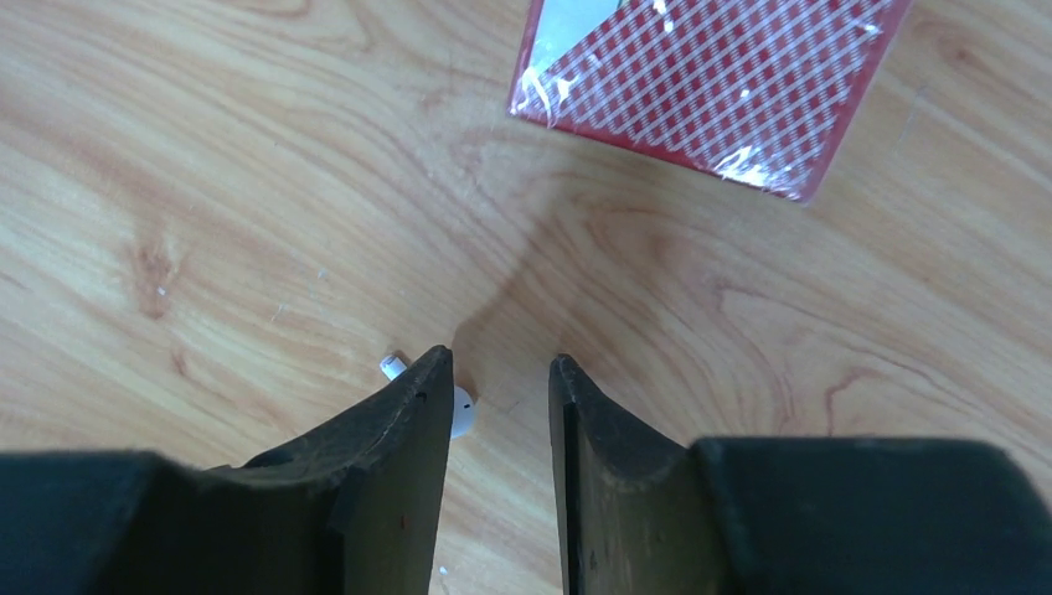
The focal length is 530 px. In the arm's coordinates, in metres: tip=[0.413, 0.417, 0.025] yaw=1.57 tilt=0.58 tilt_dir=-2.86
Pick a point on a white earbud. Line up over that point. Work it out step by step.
White earbud: pixel (463, 410)
Spot straight below the gripper: (503, 351)
Gap right in the picture ≈ -0.013 m
Gap up in the picture ≈ -0.022 m
Picture right, in the arm's axes = (cos(yaw), sin(yaw)) = (cos(1.57), sin(1.57)) = (0.001, 1.000)
Picture up, in the arm's axes = (-sin(yaw), cos(yaw)) = (-1.000, 0.001)
Move = gap right * picture right + gap up * picture up = -0.013 * (0.001, 1.000) + (-0.022) * (-1.000, 0.001) = (0.022, -0.013) m
Target = tip + move = (0.413, 0.417) + (0.022, -0.013) = (0.435, 0.404) m
Length of the move = sqrt(0.022^2 + (-0.013)^2) = 0.026 m
Lined up before the move (within 0.02 m)? 0.026 >= 0.02, so no
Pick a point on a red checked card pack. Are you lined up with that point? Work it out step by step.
Red checked card pack: pixel (708, 74)
Spot straight below the gripper: (503, 351)
Gap right in the picture ≈ 0.047 m
Gap up in the picture ≈ 0.071 m
Picture right, in the arm's axes = (cos(yaw), sin(yaw)) = (cos(1.57), sin(1.57)) = (0.001, 1.000)
Picture up, in the arm's axes = (-sin(yaw), cos(yaw)) = (-1.000, 0.001)
Move = gap right * picture right + gap up * picture up = 0.047 * (0.001, 1.000) + 0.071 * (-1.000, 0.001) = (-0.071, 0.047) m
Target = tip + move = (0.413, 0.417) + (-0.071, 0.047) = (0.342, 0.464) m
Length of the move = sqrt((-0.071)^2 + 0.047^2) = 0.085 m
Lined up (within 0.02 m)? 0.085 >= 0.02, so no
